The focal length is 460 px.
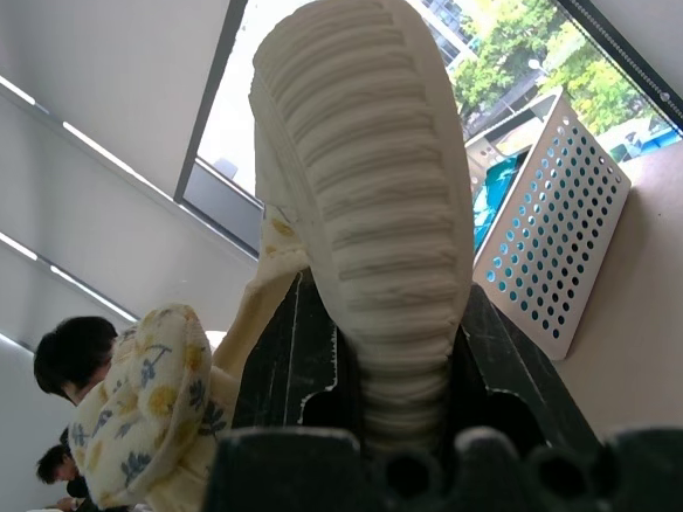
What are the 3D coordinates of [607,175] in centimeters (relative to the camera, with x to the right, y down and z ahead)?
(28.1, -8.5, 48.3)

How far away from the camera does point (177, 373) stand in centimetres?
10.0

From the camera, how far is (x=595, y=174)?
1.561 ft

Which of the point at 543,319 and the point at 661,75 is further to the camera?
the point at 661,75

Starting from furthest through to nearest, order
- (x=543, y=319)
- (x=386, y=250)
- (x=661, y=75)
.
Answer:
(x=661, y=75) → (x=543, y=319) → (x=386, y=250)

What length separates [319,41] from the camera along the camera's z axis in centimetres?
6.7

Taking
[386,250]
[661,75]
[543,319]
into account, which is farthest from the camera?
[661,75]

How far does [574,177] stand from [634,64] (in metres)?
0.357

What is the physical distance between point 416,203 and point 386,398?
0.028m

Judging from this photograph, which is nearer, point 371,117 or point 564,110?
point 371,117

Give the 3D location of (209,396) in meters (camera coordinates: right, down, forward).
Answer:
(-0.029, 0.032, 0.103)

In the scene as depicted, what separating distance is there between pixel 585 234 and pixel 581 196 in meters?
0.039

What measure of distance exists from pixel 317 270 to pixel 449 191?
22mm

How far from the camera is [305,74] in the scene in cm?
6.7

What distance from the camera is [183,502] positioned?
101 millimetres

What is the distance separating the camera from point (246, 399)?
60 millimetres

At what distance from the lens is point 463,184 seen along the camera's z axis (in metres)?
0.064

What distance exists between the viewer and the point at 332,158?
0.064 meters

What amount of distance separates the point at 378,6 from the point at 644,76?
2.557 ft

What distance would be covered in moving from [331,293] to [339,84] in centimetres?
2.9

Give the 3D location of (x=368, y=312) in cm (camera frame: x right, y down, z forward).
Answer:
(0.4, 0.8, 6.3)

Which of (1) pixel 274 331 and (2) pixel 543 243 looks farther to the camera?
(2) pixel 543 243

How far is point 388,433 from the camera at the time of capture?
0.226 ft
